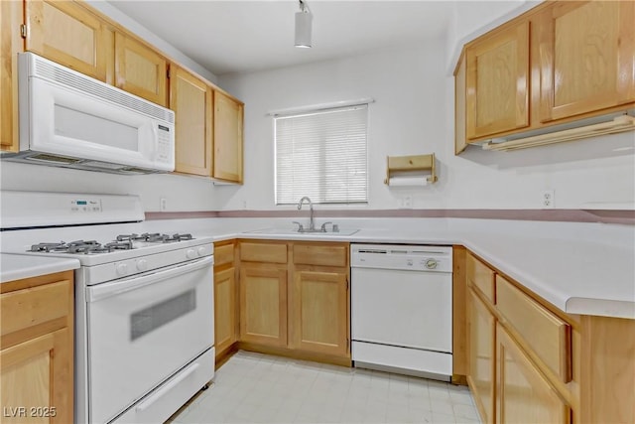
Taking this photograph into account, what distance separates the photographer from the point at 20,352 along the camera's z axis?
1.01m

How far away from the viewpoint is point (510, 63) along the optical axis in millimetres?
1717

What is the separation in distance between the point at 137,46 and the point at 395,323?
2.33 m

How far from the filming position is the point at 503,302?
3.69ft

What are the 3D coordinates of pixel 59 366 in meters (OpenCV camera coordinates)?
(-0.95, 0.57, 1.13)

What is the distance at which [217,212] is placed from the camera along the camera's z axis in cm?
308

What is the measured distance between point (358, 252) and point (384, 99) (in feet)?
4.47

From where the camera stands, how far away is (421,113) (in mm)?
2494

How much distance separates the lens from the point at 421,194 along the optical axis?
2.49 meters

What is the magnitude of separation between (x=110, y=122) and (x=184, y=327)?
116cm

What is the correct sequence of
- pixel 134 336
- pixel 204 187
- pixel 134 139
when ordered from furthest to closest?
pixel 204 187 → pixel 134 139 → pixel 134 336

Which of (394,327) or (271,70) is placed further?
(271,70)

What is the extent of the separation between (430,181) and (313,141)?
109cm

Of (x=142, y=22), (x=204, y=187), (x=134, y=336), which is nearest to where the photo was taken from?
(x=134, y=336)

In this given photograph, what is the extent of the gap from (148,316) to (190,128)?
1384mm

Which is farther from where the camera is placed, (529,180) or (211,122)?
(211,122)

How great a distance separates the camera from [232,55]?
8.79ft

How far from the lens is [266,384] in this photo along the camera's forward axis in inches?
76.5

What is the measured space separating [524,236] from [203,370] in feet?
6.87

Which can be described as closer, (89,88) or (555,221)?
(89,88)

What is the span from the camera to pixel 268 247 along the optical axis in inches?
89.0

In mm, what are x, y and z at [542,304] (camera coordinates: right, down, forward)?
(609, 250, 833)

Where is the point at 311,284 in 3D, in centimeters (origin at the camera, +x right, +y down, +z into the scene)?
(-5, 51, 216)
